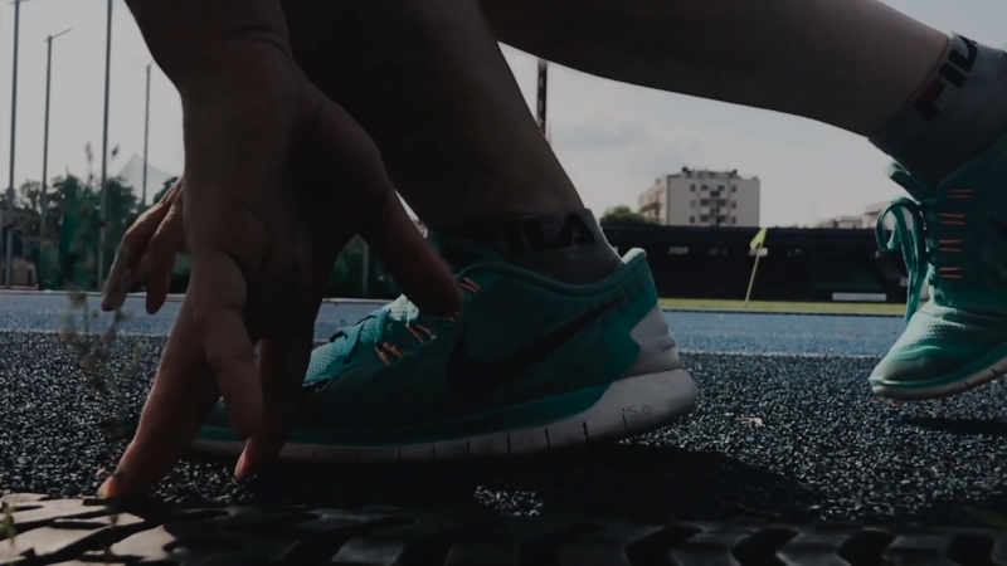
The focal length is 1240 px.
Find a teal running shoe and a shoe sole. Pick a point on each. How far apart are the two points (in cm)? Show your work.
Teal running shoe: at (487, 371), depth ≈ 65.7 cm
Shoe sole: at (562, 434), depth ≈ 65.2 cm
Offset in the image plane ≈ 5.1 cm
Depth offset = 65.7 - 65.2 = 0.5 cm
Distance = sqrt(offset in the image plane^2 + depth offset^2) = sqrt(5.1^2 + 0.5^2) = 5.1 cm
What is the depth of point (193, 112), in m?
0.49
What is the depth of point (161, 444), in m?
0.49
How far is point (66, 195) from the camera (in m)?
0.46
